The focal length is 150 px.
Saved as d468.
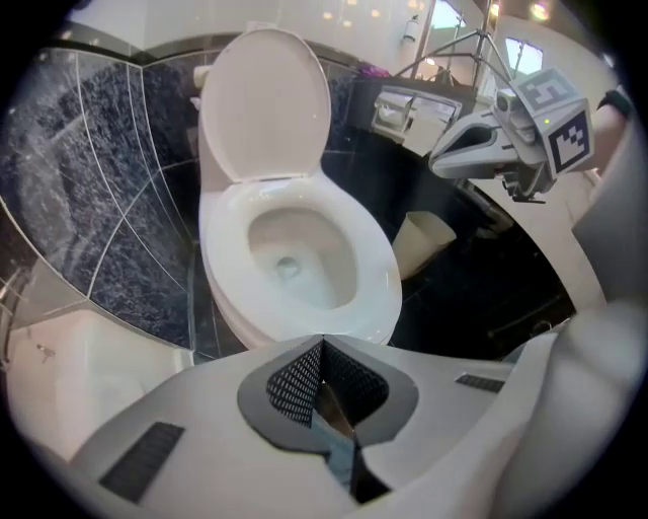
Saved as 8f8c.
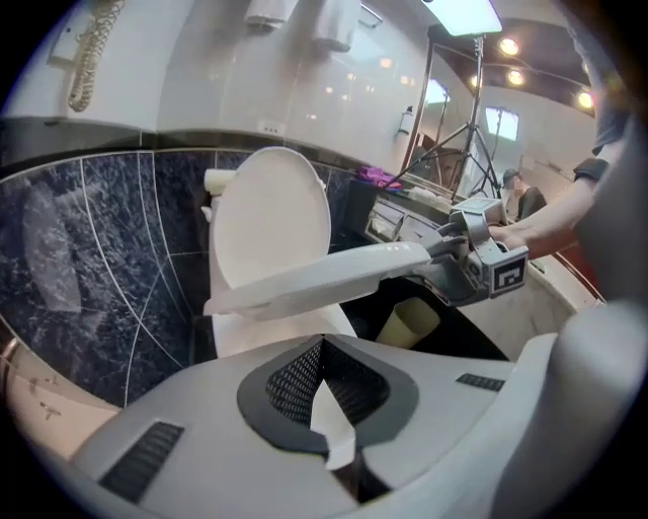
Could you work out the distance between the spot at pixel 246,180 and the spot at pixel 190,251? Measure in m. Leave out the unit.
0.448
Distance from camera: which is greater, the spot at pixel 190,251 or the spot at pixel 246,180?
spot at pixel 190,251
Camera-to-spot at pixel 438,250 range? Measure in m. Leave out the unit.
0.183
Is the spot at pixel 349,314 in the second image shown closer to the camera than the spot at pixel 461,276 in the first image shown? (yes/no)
no
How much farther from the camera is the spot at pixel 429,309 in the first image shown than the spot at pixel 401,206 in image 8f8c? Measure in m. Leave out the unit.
0.168
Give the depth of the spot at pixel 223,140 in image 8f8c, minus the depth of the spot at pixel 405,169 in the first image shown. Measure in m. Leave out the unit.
-0.308
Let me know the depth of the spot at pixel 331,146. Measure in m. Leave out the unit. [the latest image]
0.567
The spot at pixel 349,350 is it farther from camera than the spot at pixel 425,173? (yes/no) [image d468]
no
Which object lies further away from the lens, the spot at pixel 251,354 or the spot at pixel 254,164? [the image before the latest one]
spot at pixel 254,164
